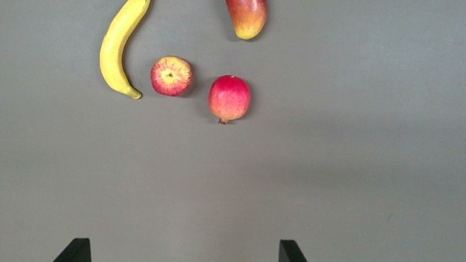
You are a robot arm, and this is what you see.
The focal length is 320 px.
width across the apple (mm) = 71
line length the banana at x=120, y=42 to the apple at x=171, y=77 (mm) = 119
